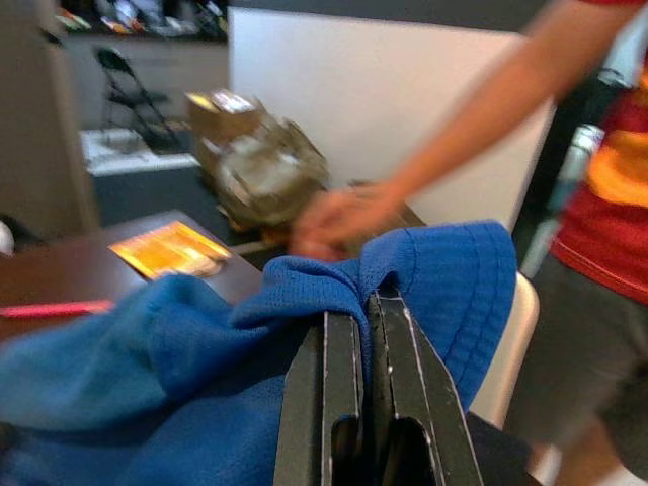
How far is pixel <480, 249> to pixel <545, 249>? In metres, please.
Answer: around 0.669 m
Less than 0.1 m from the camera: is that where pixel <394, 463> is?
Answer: yes
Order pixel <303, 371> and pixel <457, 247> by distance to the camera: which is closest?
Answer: pixel <303, 371>
